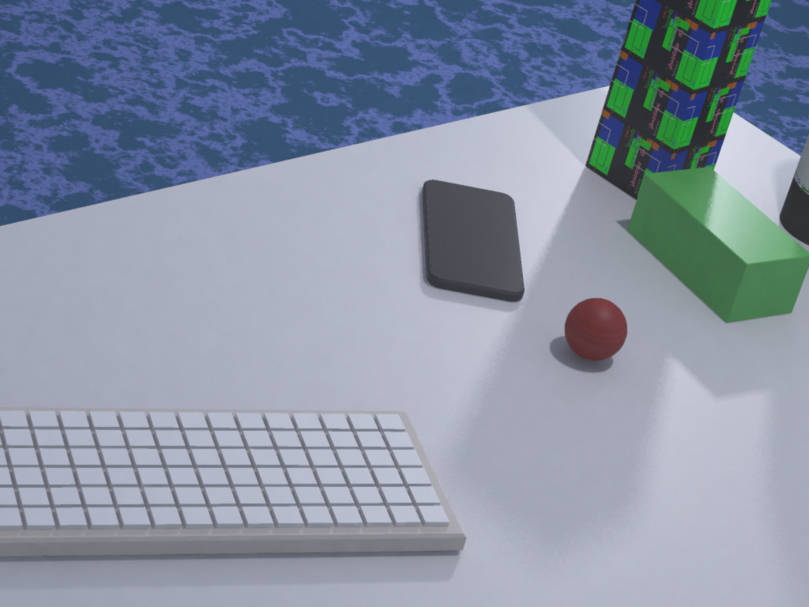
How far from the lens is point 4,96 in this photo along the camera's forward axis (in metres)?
3.230

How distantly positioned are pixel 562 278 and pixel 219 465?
41.5 centimetres

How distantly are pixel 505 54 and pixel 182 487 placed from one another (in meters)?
2.361

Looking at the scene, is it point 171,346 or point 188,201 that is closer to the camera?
point 171,346

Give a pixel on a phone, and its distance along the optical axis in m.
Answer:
(472,241), 1.773 m

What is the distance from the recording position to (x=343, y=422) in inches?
59.82

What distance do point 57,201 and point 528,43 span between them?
1015 mm

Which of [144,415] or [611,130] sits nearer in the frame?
[144,415]

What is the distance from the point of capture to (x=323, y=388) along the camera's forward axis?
1578 millimetres

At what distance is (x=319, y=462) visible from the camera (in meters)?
1.476

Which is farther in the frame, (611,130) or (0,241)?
(611,130)

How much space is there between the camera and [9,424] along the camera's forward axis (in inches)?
56.58

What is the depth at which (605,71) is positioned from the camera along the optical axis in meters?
3.742

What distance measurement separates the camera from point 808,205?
1898 millimetres

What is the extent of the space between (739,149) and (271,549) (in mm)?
770

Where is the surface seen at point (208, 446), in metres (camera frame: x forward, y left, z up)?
(1.465, 0.122, -0.089)

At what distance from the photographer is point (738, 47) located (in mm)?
1854

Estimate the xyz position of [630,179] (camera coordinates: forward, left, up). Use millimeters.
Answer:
(1906, -182, 101)
